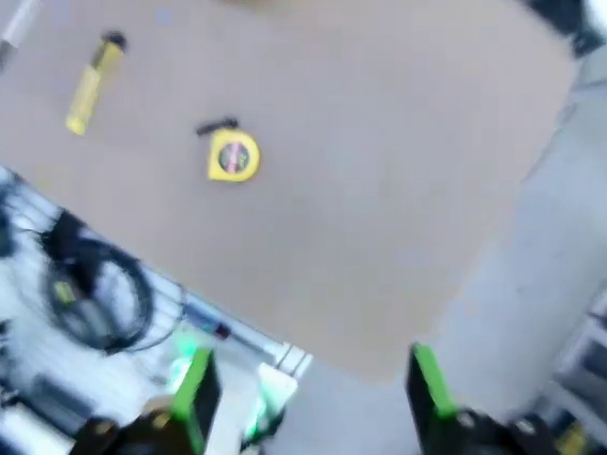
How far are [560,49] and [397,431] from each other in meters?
1.604

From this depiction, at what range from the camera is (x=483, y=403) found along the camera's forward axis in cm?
158.2

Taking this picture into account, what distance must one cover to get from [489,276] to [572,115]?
0.796 metres

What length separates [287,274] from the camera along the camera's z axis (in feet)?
1.679

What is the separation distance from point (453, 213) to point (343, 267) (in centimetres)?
16.0

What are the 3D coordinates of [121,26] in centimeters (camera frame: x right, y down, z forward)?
(-26.5, -29.7, 47.7)

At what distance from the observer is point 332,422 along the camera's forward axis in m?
1.546

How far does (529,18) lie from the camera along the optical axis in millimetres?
427

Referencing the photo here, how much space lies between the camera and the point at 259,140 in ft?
1.604

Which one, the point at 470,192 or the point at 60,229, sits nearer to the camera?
the point at 470,192

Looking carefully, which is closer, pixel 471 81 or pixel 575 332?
pixel 471 81

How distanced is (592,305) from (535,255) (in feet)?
1.467

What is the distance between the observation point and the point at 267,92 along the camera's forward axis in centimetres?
47.9

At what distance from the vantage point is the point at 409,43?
1.484 feet

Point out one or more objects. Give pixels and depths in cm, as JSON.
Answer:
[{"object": "box cutter", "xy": [94, 80], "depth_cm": 49.3}]

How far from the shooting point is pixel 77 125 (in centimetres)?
50.5

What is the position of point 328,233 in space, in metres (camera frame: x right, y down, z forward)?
(0.031, 0.008, 0.499)

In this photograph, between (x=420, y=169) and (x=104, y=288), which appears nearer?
(x=420, y=169)
